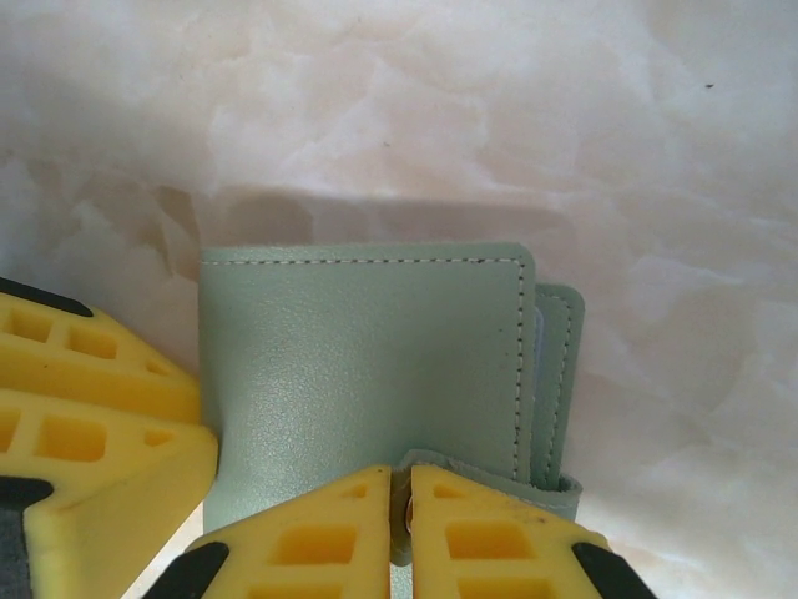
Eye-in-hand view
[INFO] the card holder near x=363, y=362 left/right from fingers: 8 mm left
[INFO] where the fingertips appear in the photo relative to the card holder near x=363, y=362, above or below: Below
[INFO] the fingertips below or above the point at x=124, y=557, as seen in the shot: Above
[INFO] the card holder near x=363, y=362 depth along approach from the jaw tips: 14 mm
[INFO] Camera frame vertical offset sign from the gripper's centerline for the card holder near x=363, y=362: Up
